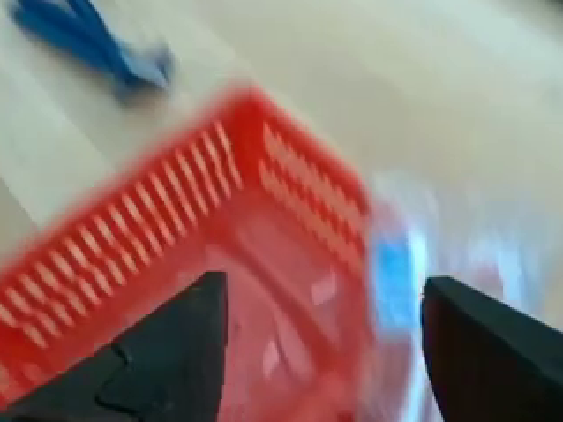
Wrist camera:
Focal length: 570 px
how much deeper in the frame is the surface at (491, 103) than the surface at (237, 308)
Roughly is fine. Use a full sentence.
The additional distance from the camera to the surface at (491, 103), beyond the surface at (237, 308), is 5cm.
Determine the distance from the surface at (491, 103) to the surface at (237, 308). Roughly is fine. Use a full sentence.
The direct distance between the surface at (491, 103) and the surface at (237, 308) works out to 17cm.
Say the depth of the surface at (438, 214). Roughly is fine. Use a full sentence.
The depth at the surface at (438, 214) is 27cm.
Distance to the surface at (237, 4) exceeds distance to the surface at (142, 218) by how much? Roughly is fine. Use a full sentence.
The depth of the surface at (237, 4) exceeds that of the surface at (142, 218) by 10cm.
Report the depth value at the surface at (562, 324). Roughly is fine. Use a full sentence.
The camera's distance to the surface at (562, 324) comes out to 25cm.
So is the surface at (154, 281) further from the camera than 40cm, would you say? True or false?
false
